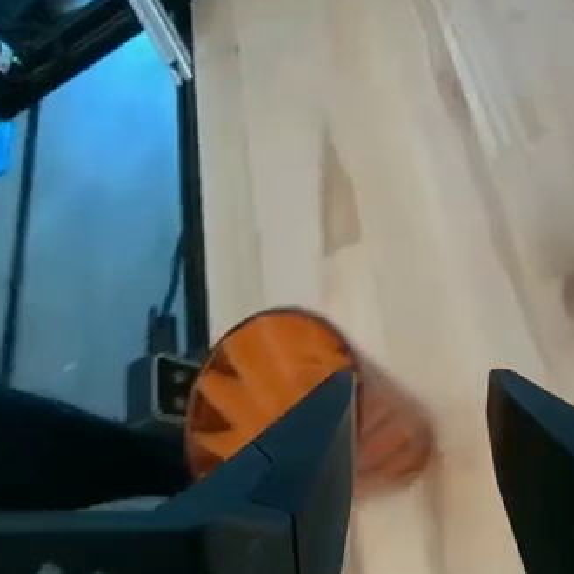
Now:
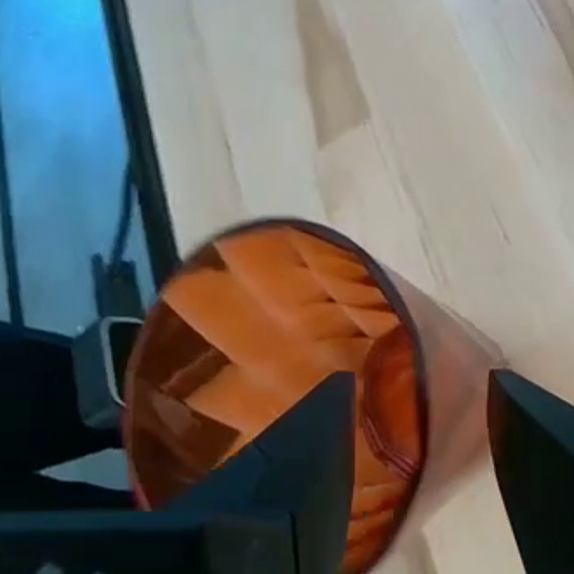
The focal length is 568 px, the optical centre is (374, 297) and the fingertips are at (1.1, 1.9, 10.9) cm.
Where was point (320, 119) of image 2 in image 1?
[327, 234]
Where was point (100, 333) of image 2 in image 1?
[151, 364]
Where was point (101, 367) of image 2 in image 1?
[149, 388]
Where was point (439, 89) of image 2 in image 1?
[409, 230]
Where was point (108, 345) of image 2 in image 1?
[156, 373]
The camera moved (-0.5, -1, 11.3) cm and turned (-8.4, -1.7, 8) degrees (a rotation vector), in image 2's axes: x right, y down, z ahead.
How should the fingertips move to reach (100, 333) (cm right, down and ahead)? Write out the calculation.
In image 1: (151, 364)
Lens distortion: small
Without the rotation = (151, 364) rotated by (8.4, 1.7, -8) degrees = (178, 309)
Parallax in x = 178 - 100 = 78 px
Pixels from centre = 178 - 374 = -196 px
Depth = (focal length × move right - pixels from centre × move ahead) / parallax = (568 × (-0.5) - (-196) × 11.3) / 78 = (-284 - (-2214.8)) / 78 = 1930.8 / 78 = 24.8 cm
Right of the camera = (x - centre x) × depth / focal length = (100 - 374) × 24.8 / 568 = -12.0 cm
Down from the camera = (y - centre y) × depth / focal length = (333 - 297) × 24.8 / 568 = 1.6 cm
Offset = (right, down, depth) - fingertips = (-12.0, 1.6, 24.8) - (1.1, 1.9, 10.9) = (-13.1, -0.3, 13.9) cm
Between the fingers? no
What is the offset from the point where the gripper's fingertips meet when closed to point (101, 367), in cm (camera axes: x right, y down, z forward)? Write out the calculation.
In image 1: (149, 388)
Lens distortion: small
Without the rotation = (149, 388) rotated by (8.4, 1.7, -8) degrees = (180, 332)
Parallax in x = 180 - 101 = 79 px
Pixels from centre = 180 - 374 = -194 px
Depth = (focal length × move right - pixels from centre × move ahead) / parallax = (568 × (-0.5) - (-194) × 11.3) / 79 = (-284 - (-2192.2)) / 79 = 1908.2 / 79 = 24.2 cm
Right of the camera = (x - centre x) × depth / focal length = (101 - 374) × 24.2 / 568 = -11.6 cm
Down from the camera = (y - centre y) × depth / focal length = (367 - 297) × 24.2 / 568 = 3.0 cm
Offset = (right, down, depth) - fingertips = (-11.6, 3.0, 24.2) - (1.1, 1.9, 10.9) = (-12.7, 1.1, 13.3) cm
Between the fingers? no
